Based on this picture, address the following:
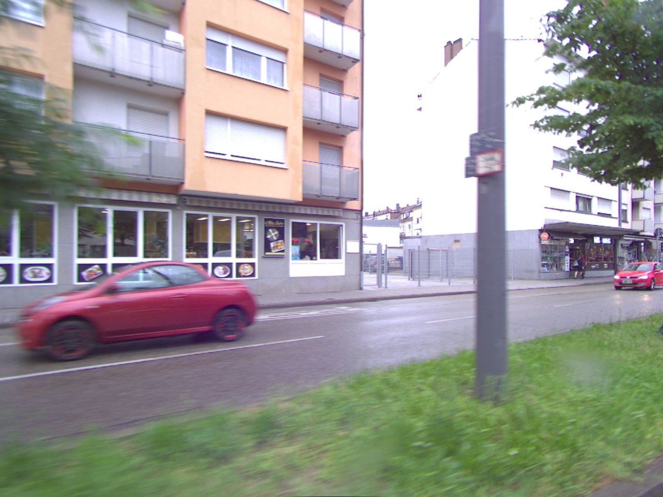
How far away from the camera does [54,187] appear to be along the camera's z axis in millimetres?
2083

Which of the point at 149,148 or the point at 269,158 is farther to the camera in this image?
the point at 269,158

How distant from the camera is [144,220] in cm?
1777

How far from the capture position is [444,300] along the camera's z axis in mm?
15092

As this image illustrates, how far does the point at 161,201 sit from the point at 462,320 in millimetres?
10416

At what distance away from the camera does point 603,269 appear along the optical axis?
115 feet

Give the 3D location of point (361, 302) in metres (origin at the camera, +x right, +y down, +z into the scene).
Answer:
(1.09, 1.88, 14.74)

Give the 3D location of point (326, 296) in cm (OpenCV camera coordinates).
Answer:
(-21, 178, 1577)

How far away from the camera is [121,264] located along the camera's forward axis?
1352cm

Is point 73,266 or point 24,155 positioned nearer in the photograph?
point 24,155

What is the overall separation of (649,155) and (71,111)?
298 inches

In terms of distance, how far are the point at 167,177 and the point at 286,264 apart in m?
5.71

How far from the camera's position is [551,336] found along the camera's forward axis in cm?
607

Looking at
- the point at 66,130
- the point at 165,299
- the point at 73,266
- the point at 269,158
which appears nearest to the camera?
the point at 66,130

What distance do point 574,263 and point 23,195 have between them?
34.5 m

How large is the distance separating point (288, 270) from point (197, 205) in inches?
177

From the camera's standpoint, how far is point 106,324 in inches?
253

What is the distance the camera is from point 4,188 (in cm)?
197

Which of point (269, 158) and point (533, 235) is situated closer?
point (269, 158)

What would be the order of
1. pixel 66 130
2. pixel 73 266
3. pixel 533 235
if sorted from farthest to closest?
pixel 533 235 > pixel 73 266 > pixel 66 130

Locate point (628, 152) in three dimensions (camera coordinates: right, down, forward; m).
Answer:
(5.05, -1.57, 6.88)

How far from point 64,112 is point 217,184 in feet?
42.4

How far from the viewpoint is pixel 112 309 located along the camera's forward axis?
6.34 m
